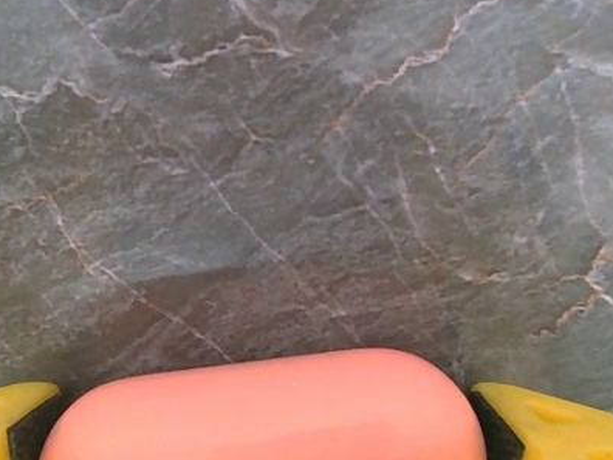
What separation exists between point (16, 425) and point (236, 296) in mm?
33

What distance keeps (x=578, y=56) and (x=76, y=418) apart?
7.7 centimetres

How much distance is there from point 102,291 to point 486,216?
2.08 inches

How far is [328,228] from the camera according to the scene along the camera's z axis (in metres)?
0.08

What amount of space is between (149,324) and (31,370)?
0.02 meters

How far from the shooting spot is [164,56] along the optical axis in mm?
68

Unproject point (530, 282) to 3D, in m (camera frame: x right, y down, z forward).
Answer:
(0.031, 0.007, 0.087)

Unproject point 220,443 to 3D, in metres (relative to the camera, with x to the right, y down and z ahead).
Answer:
(-0.011, 0.026, 0.075)

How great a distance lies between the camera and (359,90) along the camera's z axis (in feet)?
0.24

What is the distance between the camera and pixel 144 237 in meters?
0.08

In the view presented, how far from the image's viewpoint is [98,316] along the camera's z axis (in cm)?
8.5

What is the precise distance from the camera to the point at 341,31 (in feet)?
0.23

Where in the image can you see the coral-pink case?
[259, 451]

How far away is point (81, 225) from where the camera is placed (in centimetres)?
7.8

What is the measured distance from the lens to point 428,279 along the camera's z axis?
85mm
